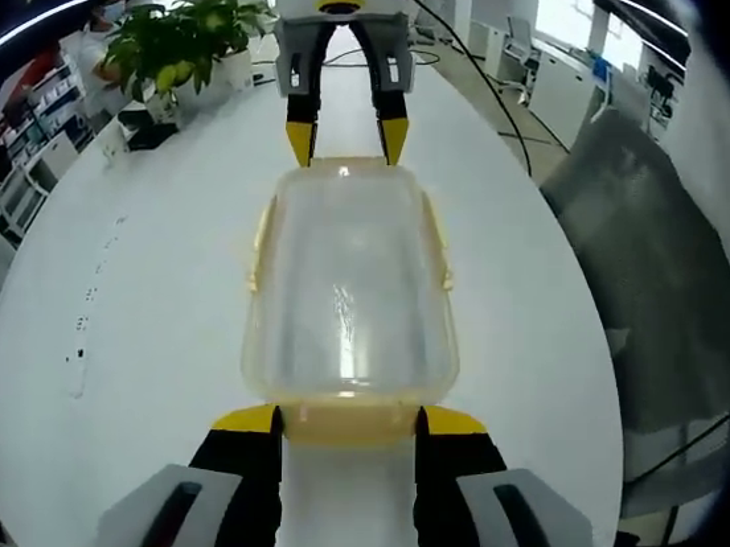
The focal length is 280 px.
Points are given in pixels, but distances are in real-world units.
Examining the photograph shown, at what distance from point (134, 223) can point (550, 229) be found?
552 mm

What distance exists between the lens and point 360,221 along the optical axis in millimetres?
222

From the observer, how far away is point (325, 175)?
21.4 cm

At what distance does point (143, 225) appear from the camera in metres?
0.290

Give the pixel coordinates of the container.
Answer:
(351, 287)

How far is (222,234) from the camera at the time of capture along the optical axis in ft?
0.899

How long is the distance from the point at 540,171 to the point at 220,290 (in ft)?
6.928

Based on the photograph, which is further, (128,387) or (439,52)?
(439,52)

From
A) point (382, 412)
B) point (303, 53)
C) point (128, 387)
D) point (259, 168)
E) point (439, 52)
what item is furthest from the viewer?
point (439, 52)

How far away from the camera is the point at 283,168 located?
33.2 cm

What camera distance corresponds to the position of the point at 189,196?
0.313 metres

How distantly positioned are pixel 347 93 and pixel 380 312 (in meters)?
0.468

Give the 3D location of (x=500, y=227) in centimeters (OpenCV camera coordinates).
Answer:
(14.9, -5.0, 28.0)

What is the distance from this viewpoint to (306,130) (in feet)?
0.615

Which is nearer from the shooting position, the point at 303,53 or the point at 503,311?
the point at 303,53

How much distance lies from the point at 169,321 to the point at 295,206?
165 millimetres

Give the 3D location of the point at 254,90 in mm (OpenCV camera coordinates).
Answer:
(-248, -425, 509)

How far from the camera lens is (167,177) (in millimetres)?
343
